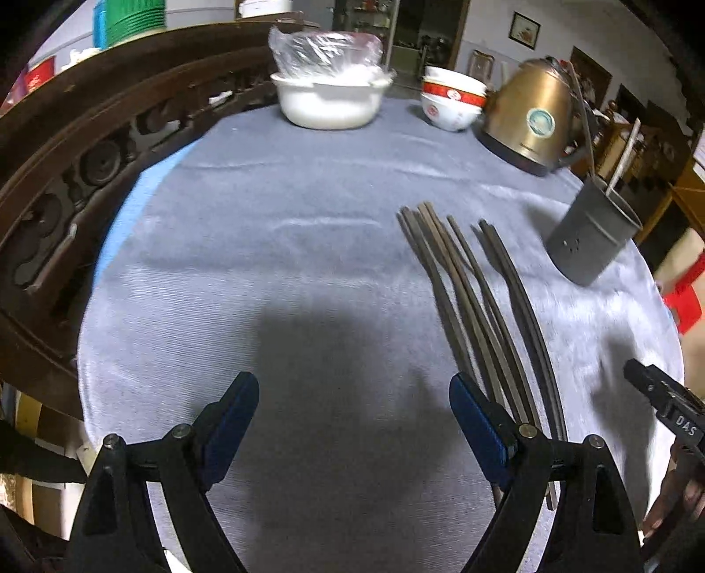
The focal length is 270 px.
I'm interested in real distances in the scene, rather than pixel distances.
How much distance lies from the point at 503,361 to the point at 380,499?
11.6cm

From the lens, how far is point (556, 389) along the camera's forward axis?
0.487 ft

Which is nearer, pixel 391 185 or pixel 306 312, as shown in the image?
pixel 306 312

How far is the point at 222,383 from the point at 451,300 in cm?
15.8

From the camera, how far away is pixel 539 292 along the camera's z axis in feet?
0.65

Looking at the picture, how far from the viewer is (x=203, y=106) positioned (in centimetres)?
32.4

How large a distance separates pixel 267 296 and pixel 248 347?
0.04 meters

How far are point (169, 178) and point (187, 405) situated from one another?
260mm

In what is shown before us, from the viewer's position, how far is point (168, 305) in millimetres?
157

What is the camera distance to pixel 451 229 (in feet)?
0.75

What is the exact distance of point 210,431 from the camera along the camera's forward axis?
68 mm

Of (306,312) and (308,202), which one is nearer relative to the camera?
(306,312)

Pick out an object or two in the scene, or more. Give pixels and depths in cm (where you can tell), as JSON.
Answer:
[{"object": "gold kettle", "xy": [529, 119], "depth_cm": 28.3}, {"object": "grey tablecloth", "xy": [287, 264], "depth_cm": 18.6}, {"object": "holder", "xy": [591, 239]}]

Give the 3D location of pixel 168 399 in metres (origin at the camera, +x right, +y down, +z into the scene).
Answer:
(-0.107, 0.057, 0.124)

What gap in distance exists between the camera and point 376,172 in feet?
0.88

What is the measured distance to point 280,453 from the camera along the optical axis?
0.393 feet

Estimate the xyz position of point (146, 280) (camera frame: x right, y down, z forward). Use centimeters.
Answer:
(-15.8, -1.7, 16.5)

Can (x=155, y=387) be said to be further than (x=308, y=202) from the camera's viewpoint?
No
